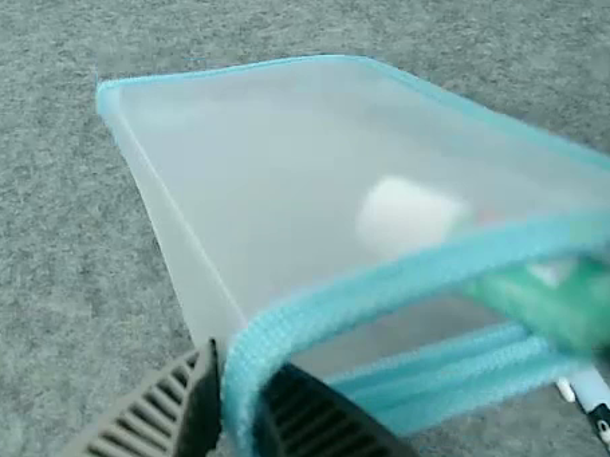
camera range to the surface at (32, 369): 0.21 metres
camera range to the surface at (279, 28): 0.34 metres
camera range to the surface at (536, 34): 0.34 metres
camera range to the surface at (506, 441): 0.20 metres
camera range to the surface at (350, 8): 0.35 metres
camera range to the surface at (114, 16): 0.34 metres
